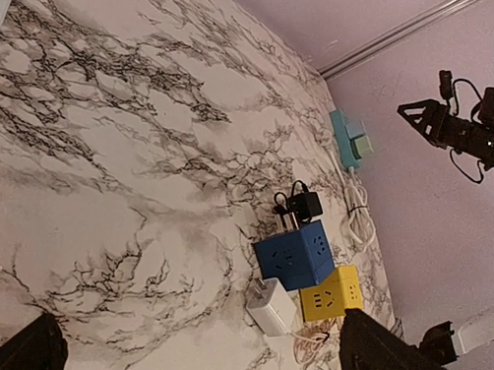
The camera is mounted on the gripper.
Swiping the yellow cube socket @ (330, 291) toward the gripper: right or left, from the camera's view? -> left
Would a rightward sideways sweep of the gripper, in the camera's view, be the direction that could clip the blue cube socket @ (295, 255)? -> yes
